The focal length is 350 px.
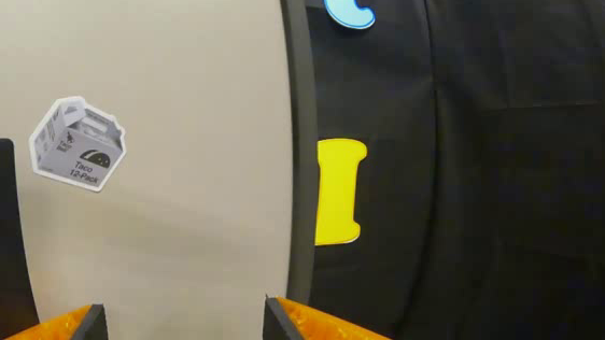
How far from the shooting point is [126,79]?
22.3cm

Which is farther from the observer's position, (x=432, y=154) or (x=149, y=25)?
(x=432, y=154)

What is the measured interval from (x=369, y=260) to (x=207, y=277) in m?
0.85

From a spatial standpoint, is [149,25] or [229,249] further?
[229,249]

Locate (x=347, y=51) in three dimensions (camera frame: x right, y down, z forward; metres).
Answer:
(0.153, -0.385, 0.970)

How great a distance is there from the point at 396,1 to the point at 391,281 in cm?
102.1

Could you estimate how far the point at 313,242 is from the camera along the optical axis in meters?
0.30

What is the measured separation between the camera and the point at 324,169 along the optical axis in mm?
968

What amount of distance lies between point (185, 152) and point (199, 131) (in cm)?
2.1

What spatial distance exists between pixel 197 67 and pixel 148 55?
0.131 ft

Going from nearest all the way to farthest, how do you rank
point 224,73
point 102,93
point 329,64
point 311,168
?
point 102,93 < point 224,73 < point 311,168 < point 329,64

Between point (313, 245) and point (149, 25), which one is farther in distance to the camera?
point (313, 245)

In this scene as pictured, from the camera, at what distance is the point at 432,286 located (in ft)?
3.44

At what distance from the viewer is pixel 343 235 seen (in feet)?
3.29

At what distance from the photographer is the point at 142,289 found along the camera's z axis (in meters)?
0.25

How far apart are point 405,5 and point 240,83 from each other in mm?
1042

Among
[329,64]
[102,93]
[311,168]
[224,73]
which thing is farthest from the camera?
[329,64]

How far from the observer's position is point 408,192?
106.2 cm

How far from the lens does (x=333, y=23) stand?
0.95 meters

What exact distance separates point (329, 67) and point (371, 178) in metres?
0.38

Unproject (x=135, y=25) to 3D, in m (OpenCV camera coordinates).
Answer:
(-0.120, -0.128, 0.220)

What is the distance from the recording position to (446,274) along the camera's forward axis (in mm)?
1010

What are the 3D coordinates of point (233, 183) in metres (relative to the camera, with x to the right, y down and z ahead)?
(-0.054, 0.012, 0.266)
